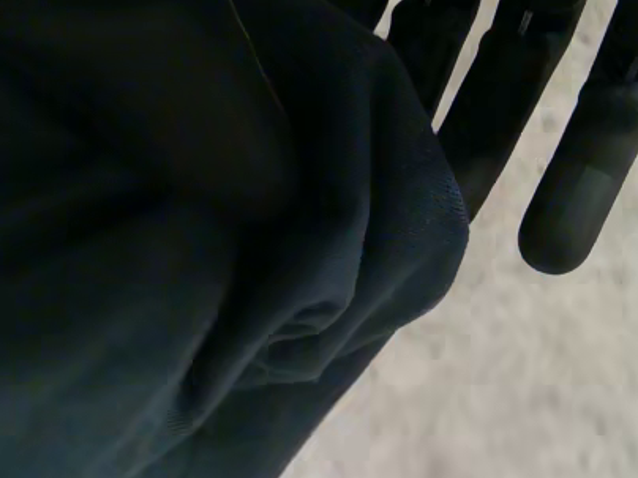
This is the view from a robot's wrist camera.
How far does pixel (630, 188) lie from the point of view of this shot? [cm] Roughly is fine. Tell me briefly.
The z-distance from the camera to pixel (630, 188) is 47 cm.
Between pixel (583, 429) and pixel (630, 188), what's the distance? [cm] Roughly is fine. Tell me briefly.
The distance of pixel (583, 429) from pixel (630, 188) is about 19 cm.
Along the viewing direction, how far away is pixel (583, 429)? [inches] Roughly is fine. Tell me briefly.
From where the picture was taken, pixel (583, 429) is about 18 in away.
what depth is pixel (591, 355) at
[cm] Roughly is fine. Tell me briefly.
The camera sees pixel (591, 355) at a depth of 46 cm.
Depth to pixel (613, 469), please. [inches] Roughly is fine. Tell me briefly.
Looking through the camera, pixel (613, 469) is about 17 in away.
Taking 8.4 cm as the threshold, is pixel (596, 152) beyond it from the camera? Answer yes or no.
yes
